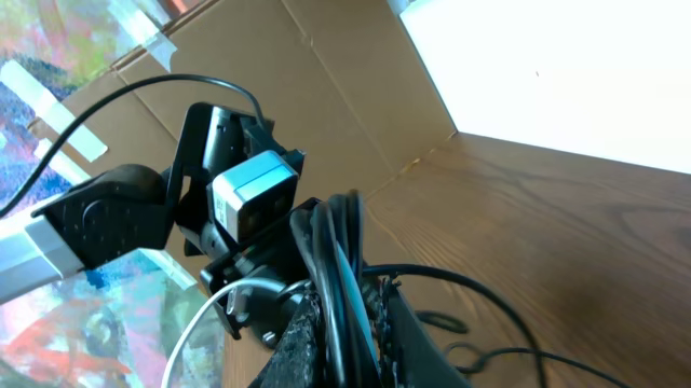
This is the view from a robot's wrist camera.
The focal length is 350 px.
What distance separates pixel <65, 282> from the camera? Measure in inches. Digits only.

33

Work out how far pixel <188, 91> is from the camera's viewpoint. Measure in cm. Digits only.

77

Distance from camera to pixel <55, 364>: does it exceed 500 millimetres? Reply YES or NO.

YES

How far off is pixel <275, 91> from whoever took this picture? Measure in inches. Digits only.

32

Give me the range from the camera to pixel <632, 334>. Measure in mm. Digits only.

366

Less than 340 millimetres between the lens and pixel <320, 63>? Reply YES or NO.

NO

